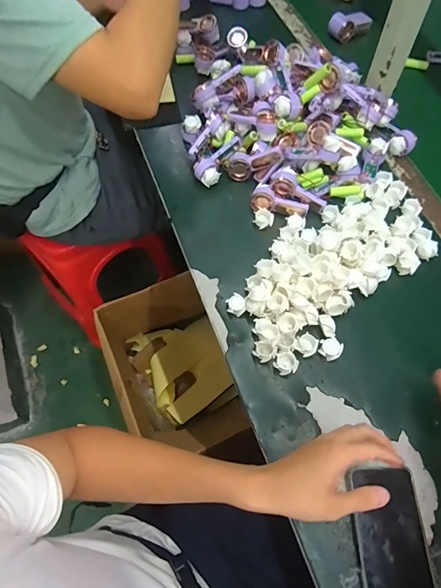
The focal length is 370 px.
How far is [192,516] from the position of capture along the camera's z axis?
0.496 meters

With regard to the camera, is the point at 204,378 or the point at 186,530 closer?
the point at 186,530

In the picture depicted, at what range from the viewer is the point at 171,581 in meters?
0.404

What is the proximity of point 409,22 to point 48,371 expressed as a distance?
131.7cm

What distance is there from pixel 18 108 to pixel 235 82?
1.187 feet

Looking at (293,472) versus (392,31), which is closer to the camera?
(293,472)

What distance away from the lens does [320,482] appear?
0.331 meters

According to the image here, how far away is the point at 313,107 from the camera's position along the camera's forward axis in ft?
2.083

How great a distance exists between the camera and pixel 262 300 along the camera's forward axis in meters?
0.510

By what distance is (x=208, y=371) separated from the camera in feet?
3.678

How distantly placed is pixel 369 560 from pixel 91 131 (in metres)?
0.917

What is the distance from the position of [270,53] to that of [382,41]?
0.182 meters

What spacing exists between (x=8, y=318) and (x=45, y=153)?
838mm

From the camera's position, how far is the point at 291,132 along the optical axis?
2.055ft

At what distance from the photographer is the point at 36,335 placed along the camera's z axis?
1.345 m

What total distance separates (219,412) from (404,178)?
28.02 inches

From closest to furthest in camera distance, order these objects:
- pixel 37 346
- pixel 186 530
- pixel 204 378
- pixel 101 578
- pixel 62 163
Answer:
pixel 101 578 < pixel 186 530 < pixel 62 163 < pixel 204 378 < pixel 37 346

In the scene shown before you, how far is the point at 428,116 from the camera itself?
71.9 centimetres

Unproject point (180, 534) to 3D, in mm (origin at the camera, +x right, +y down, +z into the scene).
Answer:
(-55, 336, 485)

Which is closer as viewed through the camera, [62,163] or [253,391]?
[253,391]

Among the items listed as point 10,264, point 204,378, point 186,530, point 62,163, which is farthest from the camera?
point 10,264

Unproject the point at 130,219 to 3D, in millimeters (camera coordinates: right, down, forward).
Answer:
(-205, -166, 890)

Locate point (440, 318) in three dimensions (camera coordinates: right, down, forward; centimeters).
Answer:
(32.7, 3.9, 53.1)
